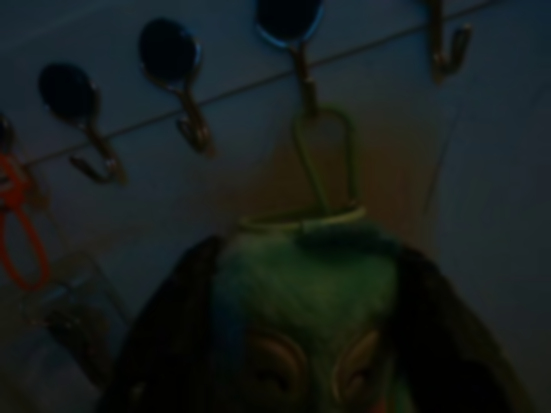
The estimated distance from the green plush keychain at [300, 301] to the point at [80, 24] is 105 millimetres.
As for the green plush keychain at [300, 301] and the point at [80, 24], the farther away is the point at [80, 24].
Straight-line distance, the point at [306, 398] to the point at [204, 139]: 82 millimetres.
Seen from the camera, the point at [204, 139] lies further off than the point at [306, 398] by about 40 millimetres.
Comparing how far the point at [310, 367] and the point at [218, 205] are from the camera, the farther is the point at [218, 205].
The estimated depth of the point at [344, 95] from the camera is 104 millimetres.
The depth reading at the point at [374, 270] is 84 millimetres.
